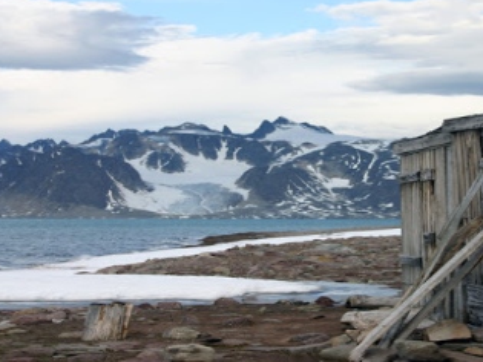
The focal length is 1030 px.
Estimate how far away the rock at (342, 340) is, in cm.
1451.2
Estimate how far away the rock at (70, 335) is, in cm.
1676.6
